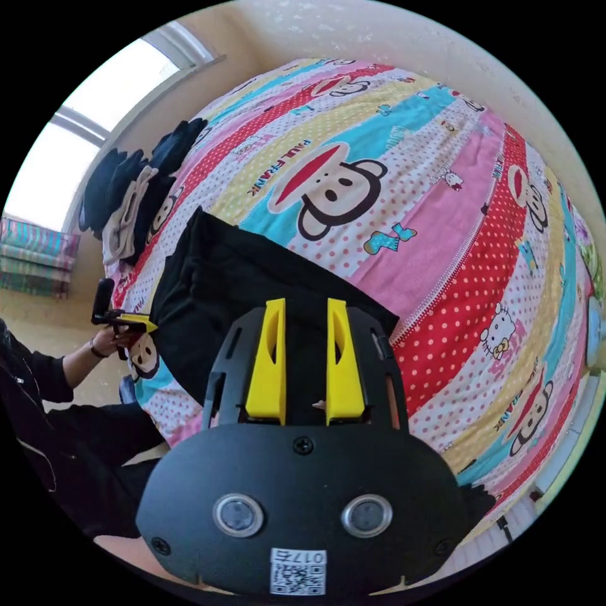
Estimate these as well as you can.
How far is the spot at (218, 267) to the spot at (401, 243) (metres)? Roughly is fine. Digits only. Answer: 0.27
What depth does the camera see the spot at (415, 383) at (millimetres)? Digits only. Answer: 185
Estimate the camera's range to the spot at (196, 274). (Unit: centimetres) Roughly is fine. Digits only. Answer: 24
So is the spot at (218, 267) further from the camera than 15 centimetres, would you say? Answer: Yes.
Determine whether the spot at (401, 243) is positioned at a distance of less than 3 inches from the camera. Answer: No.
